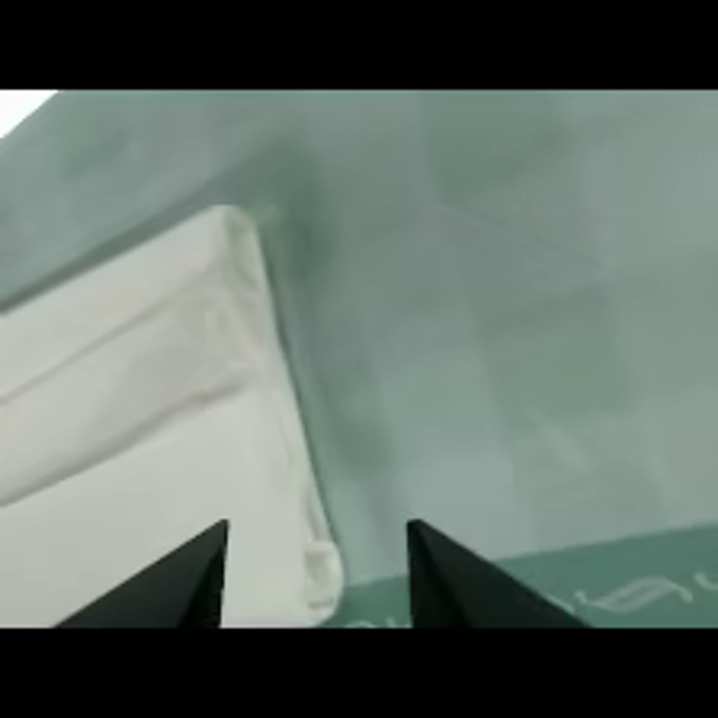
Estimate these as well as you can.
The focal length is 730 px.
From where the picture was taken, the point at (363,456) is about 10.4 inches away.
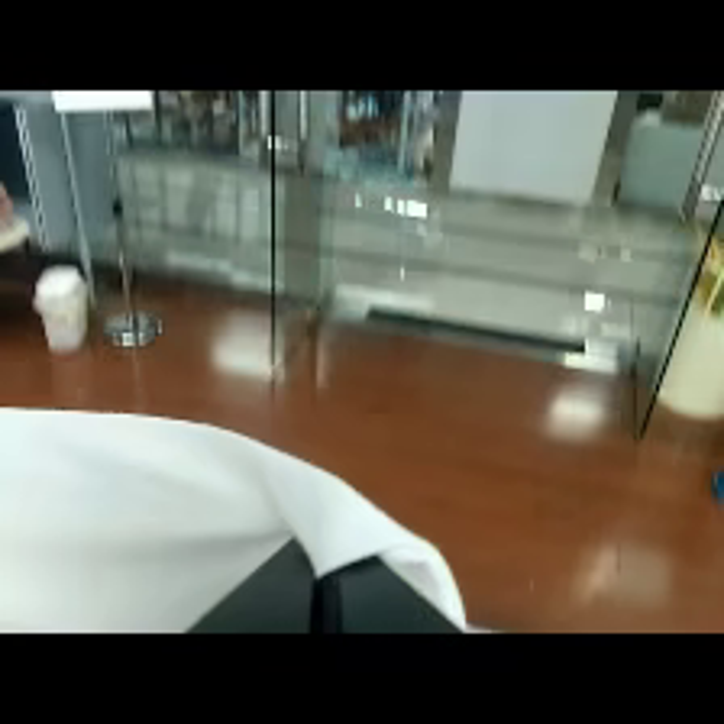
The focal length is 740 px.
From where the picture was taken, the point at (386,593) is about 5.8 inches away.
